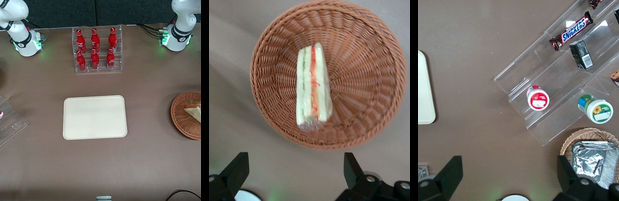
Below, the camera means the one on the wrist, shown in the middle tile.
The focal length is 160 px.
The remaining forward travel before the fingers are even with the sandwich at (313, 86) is 121 millimetres.
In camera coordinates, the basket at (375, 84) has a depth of 330 millimetres.
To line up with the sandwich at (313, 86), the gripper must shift right.
